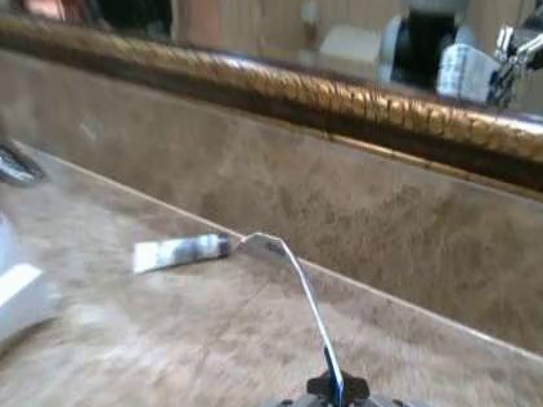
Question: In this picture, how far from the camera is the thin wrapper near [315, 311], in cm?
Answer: It's 45.4 cm away.

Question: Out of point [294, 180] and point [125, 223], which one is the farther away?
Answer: Point [125, 223], it's more distant.

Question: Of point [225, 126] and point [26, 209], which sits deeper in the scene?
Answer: Point [26, 209] is the more distant one.

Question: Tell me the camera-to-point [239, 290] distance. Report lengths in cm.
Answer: About 49.3 cm.

